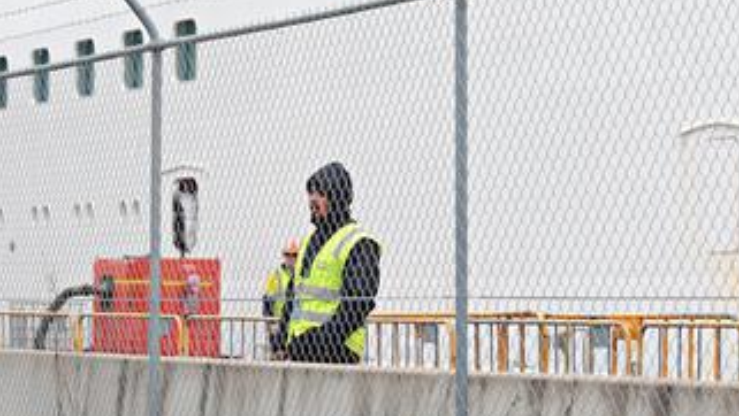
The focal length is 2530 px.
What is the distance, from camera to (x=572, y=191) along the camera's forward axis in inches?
488

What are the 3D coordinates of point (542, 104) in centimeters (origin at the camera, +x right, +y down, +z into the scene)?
(93, -56, 1373)

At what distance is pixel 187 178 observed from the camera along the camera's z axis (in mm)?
12307

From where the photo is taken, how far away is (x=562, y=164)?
1362 cm

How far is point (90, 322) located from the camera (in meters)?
11.6

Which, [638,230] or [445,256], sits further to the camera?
[445,256]

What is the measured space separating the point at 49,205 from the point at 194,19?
12961 millimetres

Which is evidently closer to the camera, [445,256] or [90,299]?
[90,299]

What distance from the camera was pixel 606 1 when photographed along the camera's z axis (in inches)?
631

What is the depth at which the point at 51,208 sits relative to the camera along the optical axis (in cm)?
1197

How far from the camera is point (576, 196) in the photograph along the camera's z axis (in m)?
11.8

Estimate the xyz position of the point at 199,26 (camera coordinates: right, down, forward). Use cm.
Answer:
(-167, -179, 2478)

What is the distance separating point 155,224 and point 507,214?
2368 millimetres

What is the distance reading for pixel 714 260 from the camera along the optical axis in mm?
10773

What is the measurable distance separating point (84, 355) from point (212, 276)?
2.61ft

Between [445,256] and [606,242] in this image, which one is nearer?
[606,242]

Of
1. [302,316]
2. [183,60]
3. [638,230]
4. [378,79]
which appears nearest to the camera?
[302,316]

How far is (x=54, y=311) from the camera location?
11838mm

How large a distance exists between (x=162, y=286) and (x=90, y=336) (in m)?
0.57

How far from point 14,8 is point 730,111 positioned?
52.5ft

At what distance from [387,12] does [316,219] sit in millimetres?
10318

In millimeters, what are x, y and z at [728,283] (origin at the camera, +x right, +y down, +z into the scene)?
(1417, 299, 10116)

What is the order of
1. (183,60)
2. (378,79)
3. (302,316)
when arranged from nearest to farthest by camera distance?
1. (302,316)
2. (378,79)
3. (183,60)
